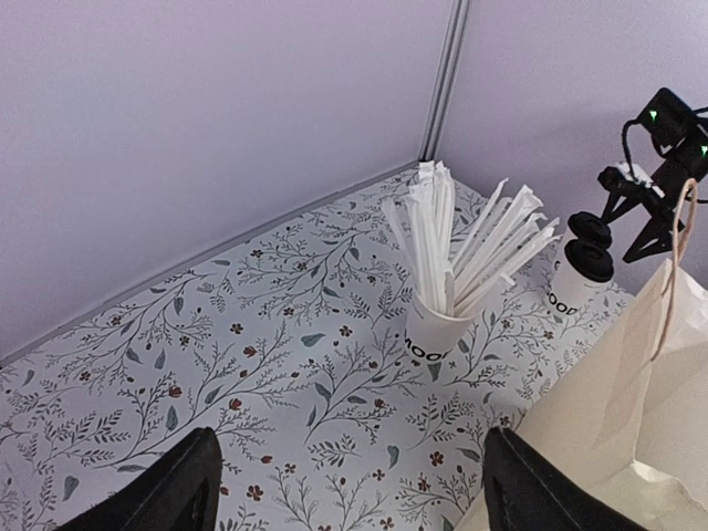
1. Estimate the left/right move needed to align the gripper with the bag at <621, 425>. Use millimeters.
Something like 144 mm right.
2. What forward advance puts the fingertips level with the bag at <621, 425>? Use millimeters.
38 mm more.
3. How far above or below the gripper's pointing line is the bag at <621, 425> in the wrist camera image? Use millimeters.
Offset is 58 mm down.
